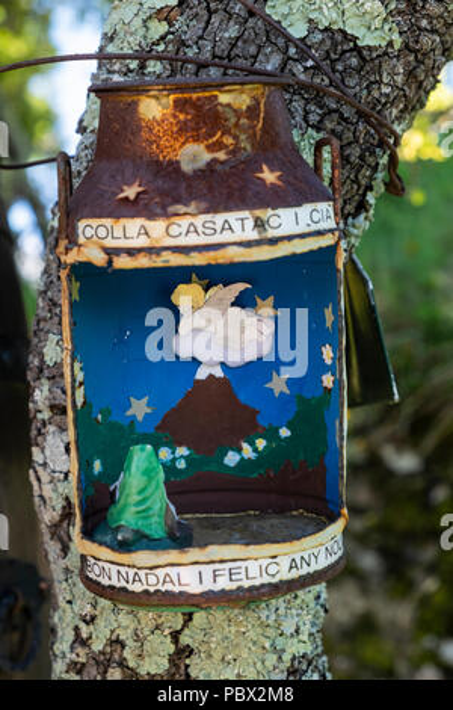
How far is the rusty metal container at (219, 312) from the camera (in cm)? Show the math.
Edges: (196, 82), (209, 604)
Physical size ≈ 34.4 cm
Size in pixels = √((209 − 196)² + (604 − 82)²) = 522 px
Focal length ≈ 1300 px
Distance from the camera = focal length × physical size ÷ size in pixels = 1300 × 34.4 ÷ 522 = 85.7 cm
